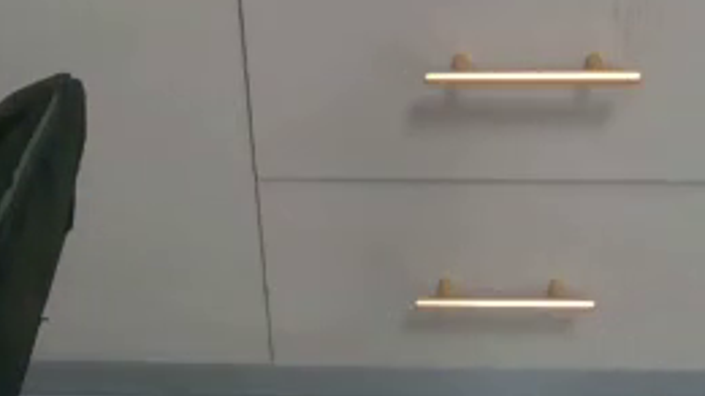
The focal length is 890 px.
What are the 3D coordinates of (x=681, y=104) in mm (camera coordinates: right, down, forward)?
(246, -70, 656)

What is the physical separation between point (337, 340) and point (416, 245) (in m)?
0.141

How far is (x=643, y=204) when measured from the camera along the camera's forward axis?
2.359 feet

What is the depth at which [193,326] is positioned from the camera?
82.3 cm

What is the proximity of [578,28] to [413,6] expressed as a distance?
11.9 centimetres

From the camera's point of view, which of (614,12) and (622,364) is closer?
(614,12)

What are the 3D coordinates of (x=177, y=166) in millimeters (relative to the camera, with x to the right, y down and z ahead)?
(-138, -25, 706)

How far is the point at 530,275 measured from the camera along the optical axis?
0.772 meters

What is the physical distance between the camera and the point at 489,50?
0.630m

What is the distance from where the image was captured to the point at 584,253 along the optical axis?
755 millimetres

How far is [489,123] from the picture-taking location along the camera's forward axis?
2.198 feet

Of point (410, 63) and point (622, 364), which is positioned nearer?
point (410, 63)

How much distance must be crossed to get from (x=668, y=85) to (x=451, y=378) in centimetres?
38.8

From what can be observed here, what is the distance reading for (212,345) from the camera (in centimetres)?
84.4

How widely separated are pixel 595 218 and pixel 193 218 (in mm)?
330

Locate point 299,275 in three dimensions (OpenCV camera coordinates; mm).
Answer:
(-46, 66, 778)

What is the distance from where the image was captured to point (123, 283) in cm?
79.2

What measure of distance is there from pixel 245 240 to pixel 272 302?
3.06 inches

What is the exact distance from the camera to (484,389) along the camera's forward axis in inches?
35.46

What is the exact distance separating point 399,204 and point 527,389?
0.285 metres
